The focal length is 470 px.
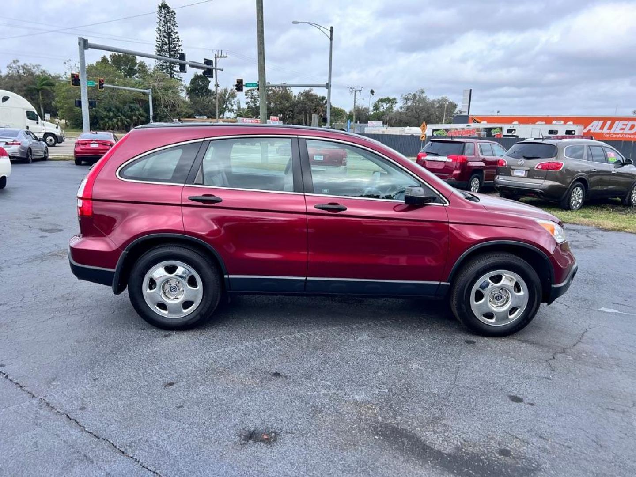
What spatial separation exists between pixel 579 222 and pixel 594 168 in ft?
6.99

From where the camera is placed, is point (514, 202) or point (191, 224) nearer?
point (191, 224)

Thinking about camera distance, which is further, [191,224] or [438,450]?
[191,224]

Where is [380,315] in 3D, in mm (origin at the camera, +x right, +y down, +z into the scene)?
(628, 774, 4691)

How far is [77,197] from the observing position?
4086 mm

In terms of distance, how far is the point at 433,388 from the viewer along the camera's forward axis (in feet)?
11.0

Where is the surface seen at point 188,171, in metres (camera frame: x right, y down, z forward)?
(-1.12, -0.58, 4.05)

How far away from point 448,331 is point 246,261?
6.51 feet

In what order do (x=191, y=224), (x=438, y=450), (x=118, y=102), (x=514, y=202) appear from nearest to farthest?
(x=438, y=450) < (x=191, y=224) < (x=514, y=202) < (x=118, y=102)

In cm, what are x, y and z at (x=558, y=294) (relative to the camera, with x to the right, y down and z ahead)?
(218, 51, 423)

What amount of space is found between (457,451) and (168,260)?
2.70 m

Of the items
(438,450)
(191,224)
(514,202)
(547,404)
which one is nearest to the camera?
(438,450)

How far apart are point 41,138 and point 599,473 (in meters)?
33.5

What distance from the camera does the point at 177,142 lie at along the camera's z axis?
13.4 feet

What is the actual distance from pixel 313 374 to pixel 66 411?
165cm

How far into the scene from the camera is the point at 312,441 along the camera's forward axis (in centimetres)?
275

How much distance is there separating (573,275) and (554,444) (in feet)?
6.83

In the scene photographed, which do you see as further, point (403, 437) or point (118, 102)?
point (118, 102)

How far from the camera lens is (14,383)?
10.7ft

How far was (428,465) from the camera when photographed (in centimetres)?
258

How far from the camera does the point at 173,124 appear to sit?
14.1ft

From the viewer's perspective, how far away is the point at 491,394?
3.31 m

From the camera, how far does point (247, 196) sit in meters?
3.99
